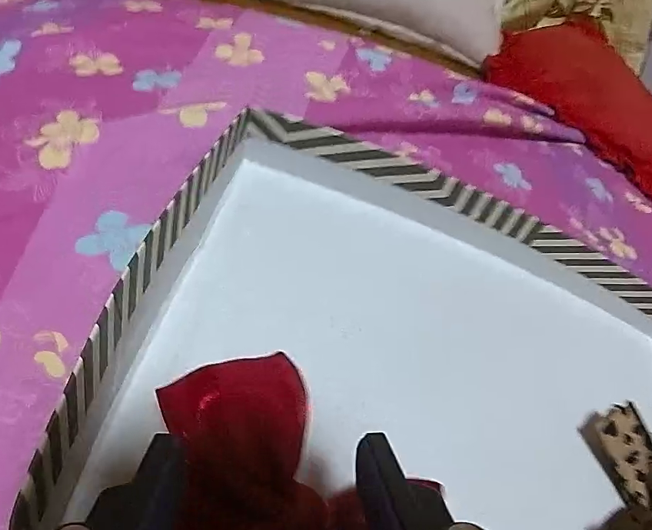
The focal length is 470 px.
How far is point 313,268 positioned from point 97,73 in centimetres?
22.9

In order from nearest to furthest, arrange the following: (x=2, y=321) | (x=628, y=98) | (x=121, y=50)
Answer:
(x=2, y=321) → (x=121, y=50) → (x=628, y=98)

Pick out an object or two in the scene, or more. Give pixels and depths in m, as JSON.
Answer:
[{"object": "red bow", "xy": [241, 424], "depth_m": 0.133}]

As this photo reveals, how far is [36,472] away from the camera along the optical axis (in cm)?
9.7

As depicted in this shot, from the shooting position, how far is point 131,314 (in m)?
0.155

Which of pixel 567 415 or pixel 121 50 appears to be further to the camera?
pixel 121 50

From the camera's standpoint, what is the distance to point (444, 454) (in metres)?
0.179

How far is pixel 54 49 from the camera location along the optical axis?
31.1 cm

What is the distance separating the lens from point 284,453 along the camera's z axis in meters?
0.134

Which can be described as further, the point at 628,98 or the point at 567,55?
the point at 567,55

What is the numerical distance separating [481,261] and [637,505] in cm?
16.3

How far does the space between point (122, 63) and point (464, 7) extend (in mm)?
561

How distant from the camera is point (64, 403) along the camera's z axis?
112 millimetres

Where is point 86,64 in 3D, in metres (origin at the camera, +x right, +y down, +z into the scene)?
(-0.175, -0.159, 0.304)

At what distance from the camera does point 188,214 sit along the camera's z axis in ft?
0.629

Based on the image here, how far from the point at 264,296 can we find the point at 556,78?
1.948 ft

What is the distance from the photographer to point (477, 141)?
391 millimetres

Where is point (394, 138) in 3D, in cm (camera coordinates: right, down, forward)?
(5.1, -9.3, 33.8)
